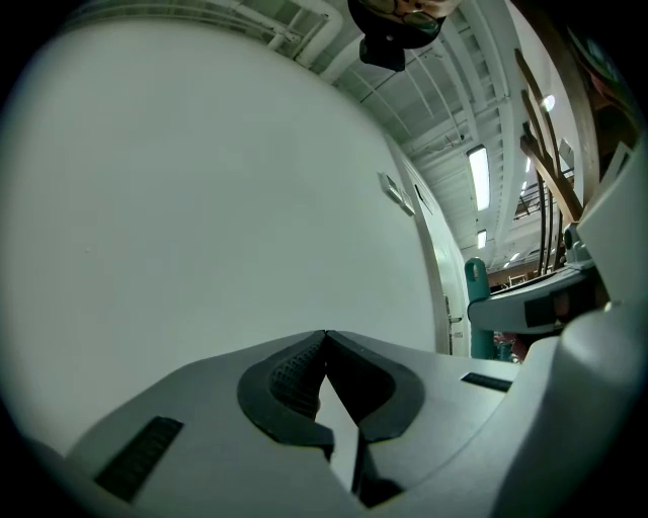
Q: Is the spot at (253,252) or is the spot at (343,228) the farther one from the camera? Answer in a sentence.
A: Looking at the spot at (253,252) and the spot at (343,228), the one further back is the spot at (343,228).
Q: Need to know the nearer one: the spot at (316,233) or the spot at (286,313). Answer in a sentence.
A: Between the spot at (316,233) and the spot at (286,313), the one closer to the camera is the spot at (286,313).
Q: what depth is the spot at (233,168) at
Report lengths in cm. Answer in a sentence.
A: From where the picture was taken, the spot at (233,168) is about 15.5 centimetres away.
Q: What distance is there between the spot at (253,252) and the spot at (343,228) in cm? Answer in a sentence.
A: In the real scene, the spot at (253,252) and the spot at (343,228) are separated by 15.4 centimetres, point to point.
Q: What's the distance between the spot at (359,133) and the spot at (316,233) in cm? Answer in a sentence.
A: The 3D distance between the spot at (359,133) and the spot at (316,233) comes to 57.6 centimetres.
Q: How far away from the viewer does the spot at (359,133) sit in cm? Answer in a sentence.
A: Measured from the camera, the spot at (359,133) is 50.4 centimetres away.
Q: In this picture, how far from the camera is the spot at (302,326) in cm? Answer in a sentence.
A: The spot at (302,326) sits 15.9 centimetres from the camera.
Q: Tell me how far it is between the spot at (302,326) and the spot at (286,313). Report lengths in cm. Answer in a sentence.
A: The spot at (302,326) and the spot at (286,313) are 2.4 centimetres apart.
